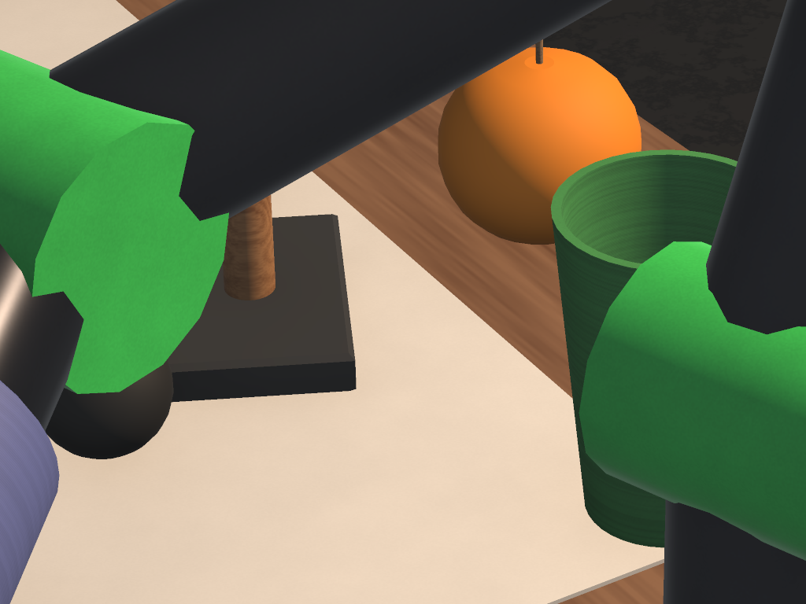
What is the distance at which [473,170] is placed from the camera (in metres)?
1.130

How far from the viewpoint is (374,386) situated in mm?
1085

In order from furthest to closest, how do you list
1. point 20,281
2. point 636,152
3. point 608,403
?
point 636,152 → point 608,403 → point 20,281

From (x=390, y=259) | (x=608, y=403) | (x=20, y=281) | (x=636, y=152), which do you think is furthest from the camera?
(x=390, y=259)

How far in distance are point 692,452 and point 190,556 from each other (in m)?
0.236

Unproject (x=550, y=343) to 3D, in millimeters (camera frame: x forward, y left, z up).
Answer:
(1108, -50, -14)

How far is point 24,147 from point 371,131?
0.088 m

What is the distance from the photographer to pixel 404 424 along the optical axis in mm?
1066

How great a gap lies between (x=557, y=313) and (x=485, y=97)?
7.9 cm

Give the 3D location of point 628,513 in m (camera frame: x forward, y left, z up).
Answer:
(1.002, -0.069, -0.064)

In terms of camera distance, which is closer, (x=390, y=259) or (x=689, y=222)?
(x=689, y=222)

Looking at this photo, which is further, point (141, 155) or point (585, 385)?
point (585, 385)

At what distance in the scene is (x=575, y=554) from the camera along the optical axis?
100.5 centimetres

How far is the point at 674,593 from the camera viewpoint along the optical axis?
0.863m

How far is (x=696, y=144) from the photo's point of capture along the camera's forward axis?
8.982 feet

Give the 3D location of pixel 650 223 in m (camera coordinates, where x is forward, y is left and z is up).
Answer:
(1.008, -0.076, 0.024)

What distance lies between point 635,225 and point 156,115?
29.4 centimetres

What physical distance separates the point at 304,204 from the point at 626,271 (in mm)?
263

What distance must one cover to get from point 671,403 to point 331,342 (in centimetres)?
27.5

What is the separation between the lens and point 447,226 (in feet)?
3.850

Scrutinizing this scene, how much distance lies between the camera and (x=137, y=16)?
131.7 centimetres

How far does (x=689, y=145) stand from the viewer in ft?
8.979

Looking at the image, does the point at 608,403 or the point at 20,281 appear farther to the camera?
the point at 608,403
